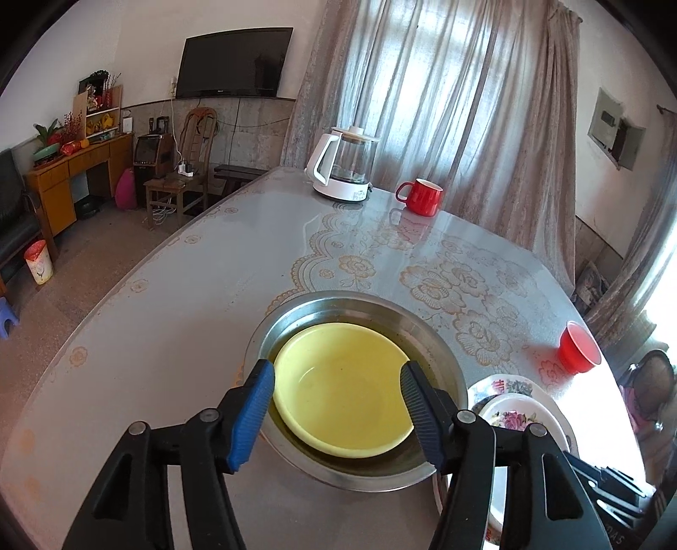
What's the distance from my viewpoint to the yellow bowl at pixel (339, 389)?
~8.4 in

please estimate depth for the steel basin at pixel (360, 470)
~5.3 in

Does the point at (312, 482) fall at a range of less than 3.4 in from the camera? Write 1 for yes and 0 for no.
0

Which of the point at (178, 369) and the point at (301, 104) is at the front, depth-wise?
the point at (178, 369)

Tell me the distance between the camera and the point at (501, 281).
~19.1 in

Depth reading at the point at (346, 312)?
~9.5 in

